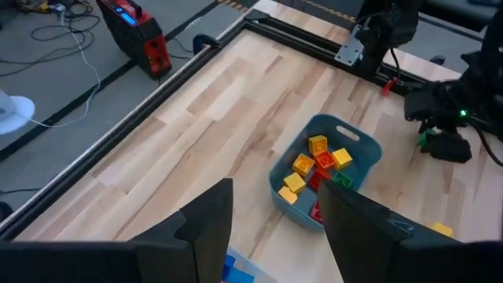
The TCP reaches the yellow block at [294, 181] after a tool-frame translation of 0.06 m right, 0.17 m down and 0.32 m forward.
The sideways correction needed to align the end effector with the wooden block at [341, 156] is 0.16 m right.
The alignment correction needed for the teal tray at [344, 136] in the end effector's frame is 0.17 m right and 0.10 m down.
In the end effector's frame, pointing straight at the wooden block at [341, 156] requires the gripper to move down.
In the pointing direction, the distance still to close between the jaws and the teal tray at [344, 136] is 0.38 m.
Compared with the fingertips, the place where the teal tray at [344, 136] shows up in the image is higher.
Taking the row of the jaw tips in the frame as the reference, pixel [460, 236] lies below it.
